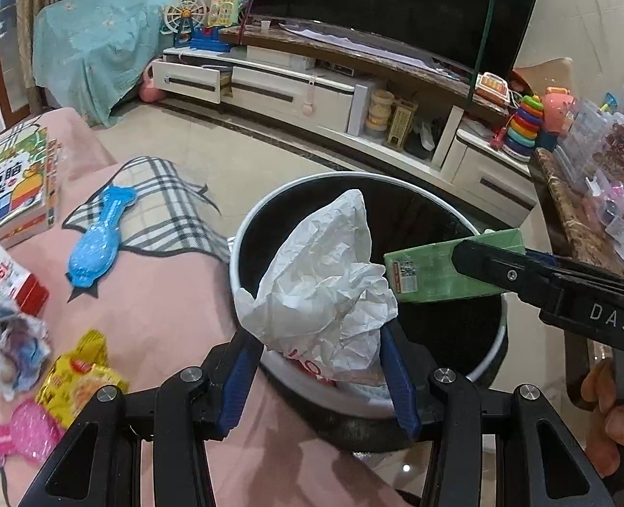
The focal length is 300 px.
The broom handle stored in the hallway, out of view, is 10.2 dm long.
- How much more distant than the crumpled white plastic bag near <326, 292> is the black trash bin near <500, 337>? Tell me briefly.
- The black trash bin near <500, 337> is farther by 6.5 cm.
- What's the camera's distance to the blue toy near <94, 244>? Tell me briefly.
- The blue toy near <94, 244> sits about 19.0 cm away.
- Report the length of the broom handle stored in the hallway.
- The broom handle is 10.2 dm long.
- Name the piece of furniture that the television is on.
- The TV cabinet
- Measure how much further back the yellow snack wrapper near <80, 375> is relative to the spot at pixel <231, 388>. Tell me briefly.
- My estimate is 3.2 cm.
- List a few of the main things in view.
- Bin, crumpled white bag, green box, pink cloth, stacking rings, TV
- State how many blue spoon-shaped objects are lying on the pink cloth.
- One
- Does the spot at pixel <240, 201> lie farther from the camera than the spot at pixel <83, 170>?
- Yes.
